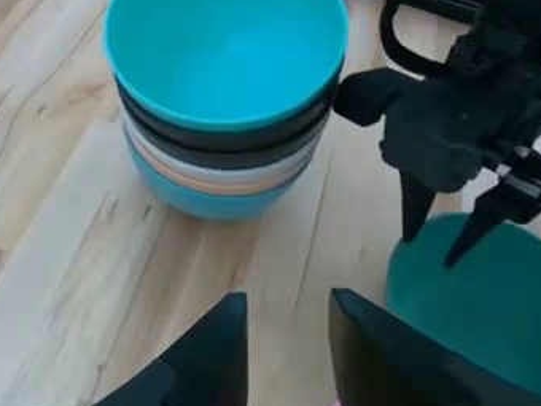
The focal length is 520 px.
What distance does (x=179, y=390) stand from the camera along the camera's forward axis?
0.06m

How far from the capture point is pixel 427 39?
0.64m

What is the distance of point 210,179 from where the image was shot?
325mm

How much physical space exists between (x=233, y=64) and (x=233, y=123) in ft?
0.34

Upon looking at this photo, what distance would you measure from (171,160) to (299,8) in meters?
0.13

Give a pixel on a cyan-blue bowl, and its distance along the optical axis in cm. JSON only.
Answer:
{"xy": [226, 35], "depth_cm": 36.8}

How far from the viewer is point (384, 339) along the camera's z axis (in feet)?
0.26

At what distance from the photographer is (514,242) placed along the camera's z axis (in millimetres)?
409

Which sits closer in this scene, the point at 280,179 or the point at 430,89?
the point at 430,89

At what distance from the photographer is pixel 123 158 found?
17.61 inches

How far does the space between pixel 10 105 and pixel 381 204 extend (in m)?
0.35

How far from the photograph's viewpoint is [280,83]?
0.36 meters

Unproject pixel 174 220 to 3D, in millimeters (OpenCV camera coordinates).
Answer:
(-80, 15, 423)

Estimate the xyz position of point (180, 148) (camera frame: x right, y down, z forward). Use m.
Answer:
(-0.054, -0.032, 0.307)

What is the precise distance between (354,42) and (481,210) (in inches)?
13.62

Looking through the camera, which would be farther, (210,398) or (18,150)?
(18,150)

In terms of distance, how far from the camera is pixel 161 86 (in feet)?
1.15

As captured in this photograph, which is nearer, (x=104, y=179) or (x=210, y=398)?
(x=210, y=398)
